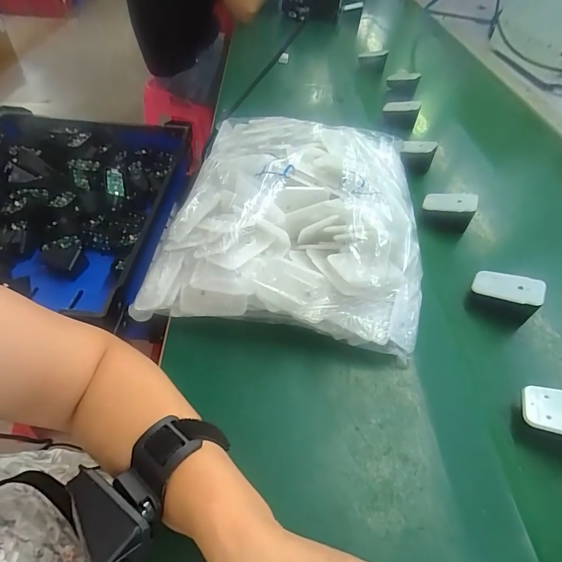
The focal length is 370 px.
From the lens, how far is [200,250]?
366mm

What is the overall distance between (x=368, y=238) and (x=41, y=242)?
1.903 feet

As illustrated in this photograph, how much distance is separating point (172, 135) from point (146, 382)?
721mm

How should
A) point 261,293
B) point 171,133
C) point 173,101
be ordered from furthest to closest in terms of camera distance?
point 173,101
point 171,133
point 261,293

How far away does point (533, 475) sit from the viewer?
1.042 feet

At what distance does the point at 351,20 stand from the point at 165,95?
0.608m

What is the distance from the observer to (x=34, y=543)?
1.051ft

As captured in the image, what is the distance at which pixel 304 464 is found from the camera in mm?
310

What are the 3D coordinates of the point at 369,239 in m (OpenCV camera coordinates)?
(0.080, -0.037, 0.336)

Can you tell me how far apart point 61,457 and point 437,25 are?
4.178 feet

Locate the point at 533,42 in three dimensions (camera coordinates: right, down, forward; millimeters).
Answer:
(542, -512, 804)

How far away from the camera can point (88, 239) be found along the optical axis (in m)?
0.674

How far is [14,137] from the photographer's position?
78.7 cm

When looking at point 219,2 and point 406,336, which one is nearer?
point 406,336

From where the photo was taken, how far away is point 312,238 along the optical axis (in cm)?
37.6

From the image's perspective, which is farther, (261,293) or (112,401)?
(261,293)

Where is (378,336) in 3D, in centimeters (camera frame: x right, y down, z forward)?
(9.2, 5.2, 35.4)

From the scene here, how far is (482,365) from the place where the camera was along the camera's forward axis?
38.9 centimetres

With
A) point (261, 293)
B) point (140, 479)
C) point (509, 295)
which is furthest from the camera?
point (509, 295)

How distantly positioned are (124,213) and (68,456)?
1.424 ft

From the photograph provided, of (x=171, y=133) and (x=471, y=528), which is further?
(x=171, y=133)

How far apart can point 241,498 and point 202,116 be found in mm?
1217

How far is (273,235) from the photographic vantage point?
38.4 centimetres
